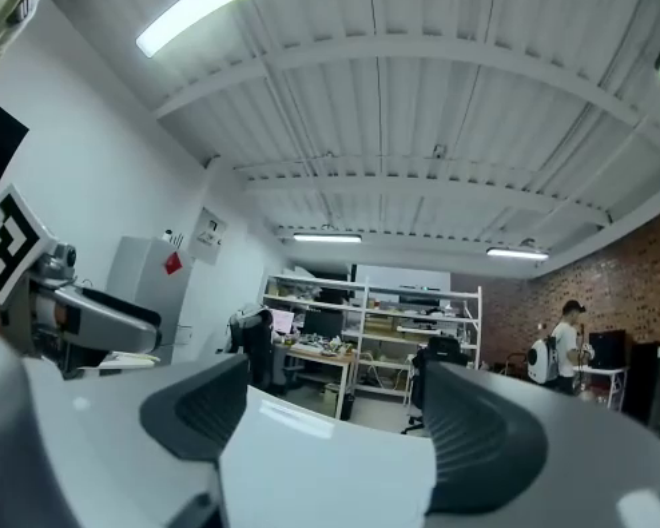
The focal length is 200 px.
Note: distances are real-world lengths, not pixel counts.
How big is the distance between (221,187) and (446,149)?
10.416 ft

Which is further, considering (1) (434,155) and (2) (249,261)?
(2) (249,261)

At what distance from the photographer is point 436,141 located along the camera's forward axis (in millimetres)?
1940

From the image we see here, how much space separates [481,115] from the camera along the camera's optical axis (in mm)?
1464

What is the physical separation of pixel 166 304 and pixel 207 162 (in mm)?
2144

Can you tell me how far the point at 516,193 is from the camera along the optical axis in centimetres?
219.7

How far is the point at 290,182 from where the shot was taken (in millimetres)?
3039

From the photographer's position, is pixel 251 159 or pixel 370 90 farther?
pixel 251 159

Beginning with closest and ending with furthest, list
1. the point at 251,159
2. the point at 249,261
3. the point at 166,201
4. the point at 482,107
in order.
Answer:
the point at 482,107 < the point at 166,201 < the point at 251,159 < the point at 249,261

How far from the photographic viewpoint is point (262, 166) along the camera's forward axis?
2854mm

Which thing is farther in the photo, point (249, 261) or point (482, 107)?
point (249, 261)

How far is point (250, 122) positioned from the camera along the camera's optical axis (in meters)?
2.081

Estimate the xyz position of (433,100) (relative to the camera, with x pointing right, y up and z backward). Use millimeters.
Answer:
(1002, 1593, -1502)

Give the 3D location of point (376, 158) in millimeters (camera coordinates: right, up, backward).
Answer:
(598, 1382, -2412)

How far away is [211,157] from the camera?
2.646 metres

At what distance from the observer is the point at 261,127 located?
215.2cm

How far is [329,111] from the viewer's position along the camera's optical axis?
1.876m

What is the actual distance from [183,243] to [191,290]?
24.90 inches

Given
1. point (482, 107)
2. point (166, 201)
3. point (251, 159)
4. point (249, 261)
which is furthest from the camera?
point (249, 261)

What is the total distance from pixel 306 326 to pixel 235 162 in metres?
2.991

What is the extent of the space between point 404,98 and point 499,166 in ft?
5.086

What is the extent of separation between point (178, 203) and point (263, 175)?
1.404 meters

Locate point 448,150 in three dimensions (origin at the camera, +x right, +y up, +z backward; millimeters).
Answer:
(1419, 1369, -2015)
